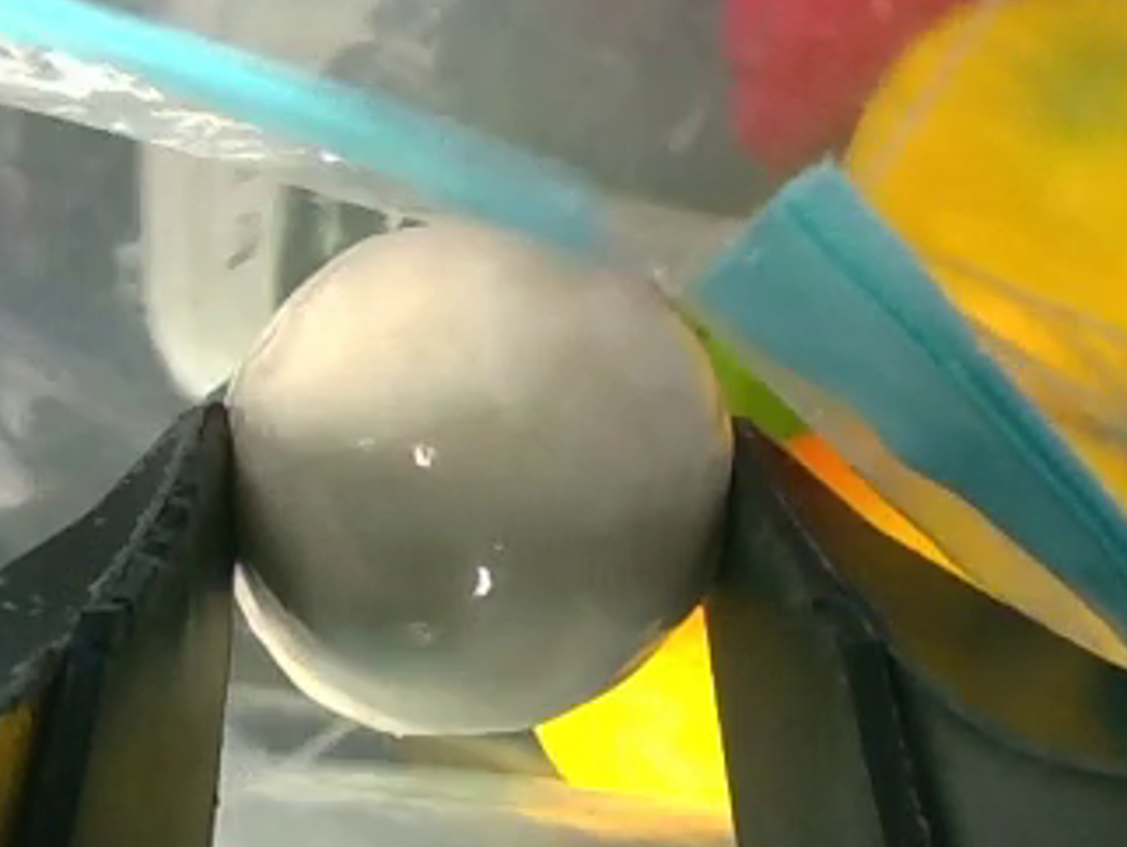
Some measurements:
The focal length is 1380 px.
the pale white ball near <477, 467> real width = 4.7cm
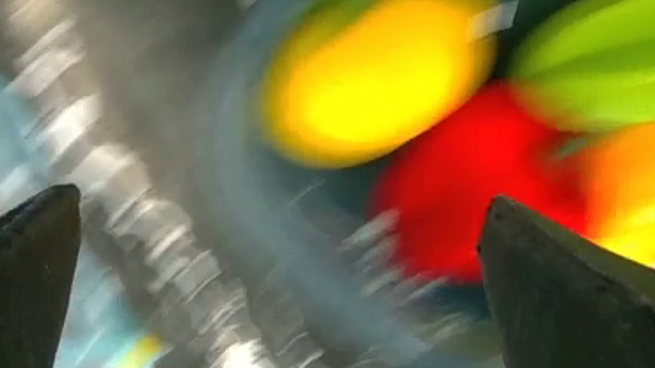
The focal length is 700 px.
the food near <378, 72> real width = 5.6cm
